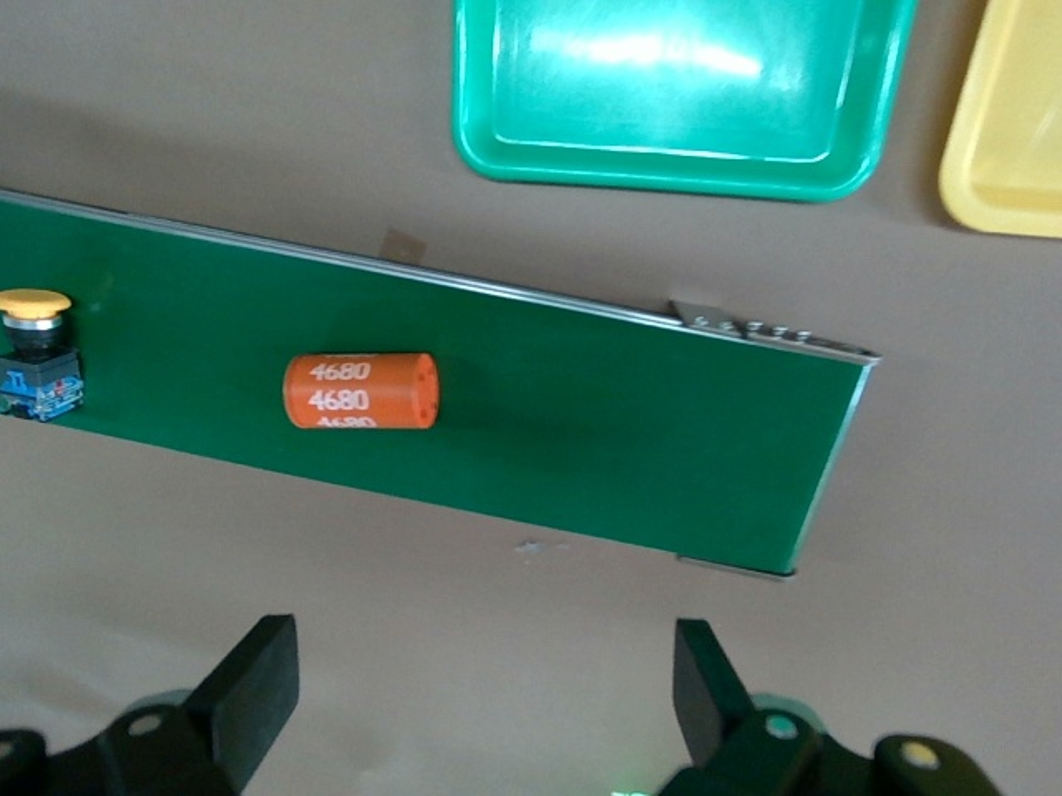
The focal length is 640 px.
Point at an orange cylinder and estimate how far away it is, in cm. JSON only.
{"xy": [334, 390], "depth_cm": 33.3}
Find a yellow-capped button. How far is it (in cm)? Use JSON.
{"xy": [27, 305], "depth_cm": 38.5}
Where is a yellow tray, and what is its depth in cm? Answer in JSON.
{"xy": [1001, 169], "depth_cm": 38.3}
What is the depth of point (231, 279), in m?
0.388
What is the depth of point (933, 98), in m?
0.374
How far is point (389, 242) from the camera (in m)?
0.441
